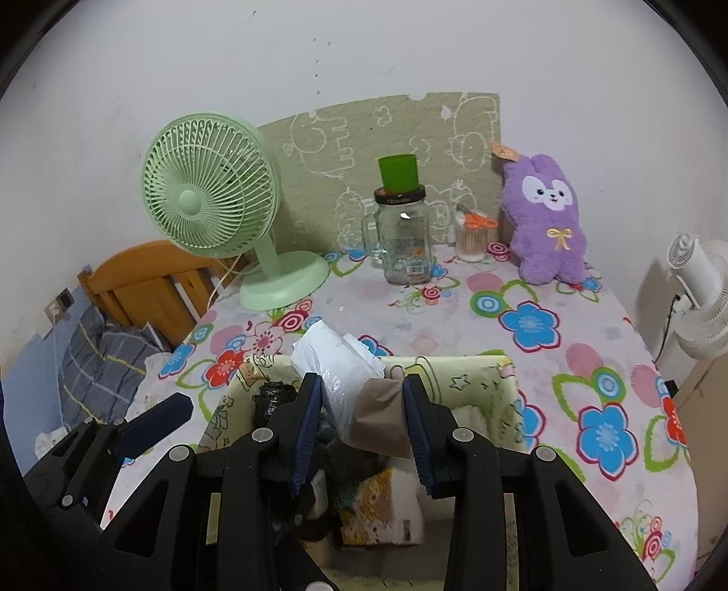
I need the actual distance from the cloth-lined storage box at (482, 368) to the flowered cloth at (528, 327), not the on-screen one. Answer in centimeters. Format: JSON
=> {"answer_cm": 18.6}
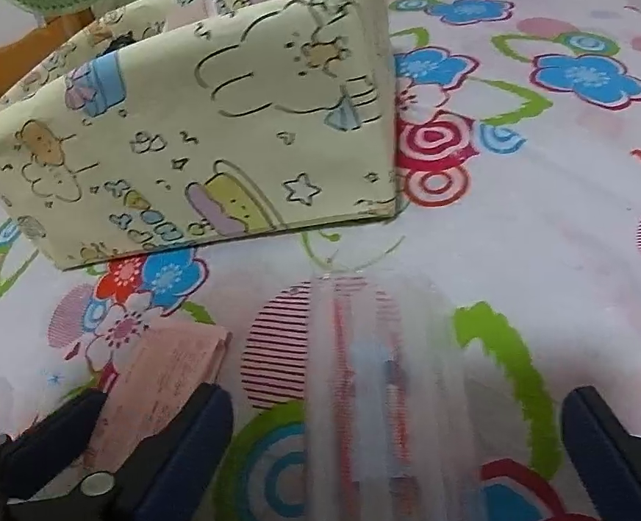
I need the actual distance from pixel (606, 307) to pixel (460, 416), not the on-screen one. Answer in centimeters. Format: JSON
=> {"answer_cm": 6.3}
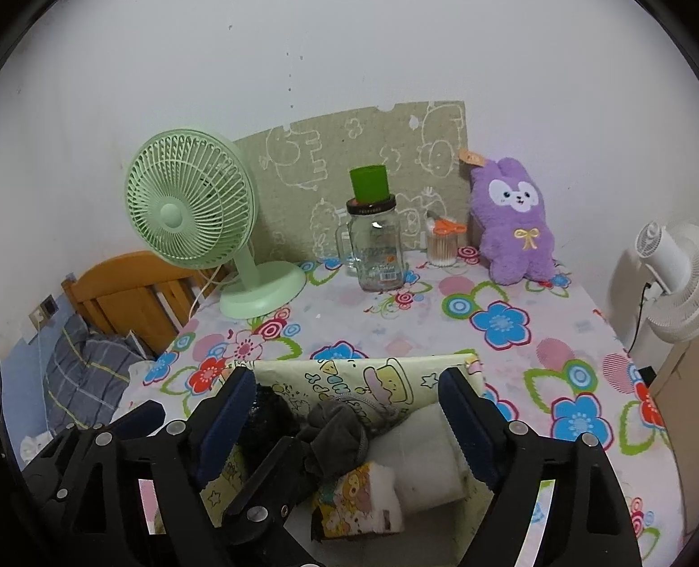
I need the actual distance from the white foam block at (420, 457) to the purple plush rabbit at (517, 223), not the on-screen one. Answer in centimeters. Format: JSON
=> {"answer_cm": 36.0}
